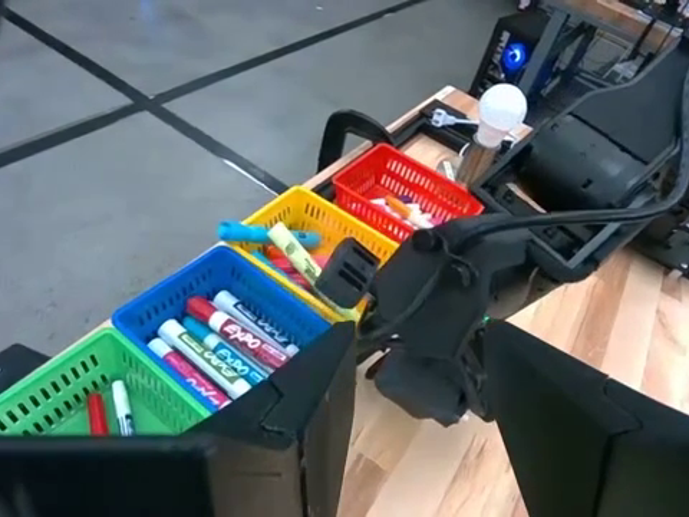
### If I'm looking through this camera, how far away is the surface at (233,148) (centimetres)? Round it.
199 centimetres.

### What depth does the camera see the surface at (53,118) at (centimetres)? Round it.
191 centimetres.

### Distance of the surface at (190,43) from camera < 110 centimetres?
No.

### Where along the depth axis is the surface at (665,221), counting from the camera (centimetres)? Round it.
58 centimetres.

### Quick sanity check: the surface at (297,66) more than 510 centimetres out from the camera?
No.

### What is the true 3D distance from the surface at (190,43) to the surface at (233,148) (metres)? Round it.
0.92 metres.

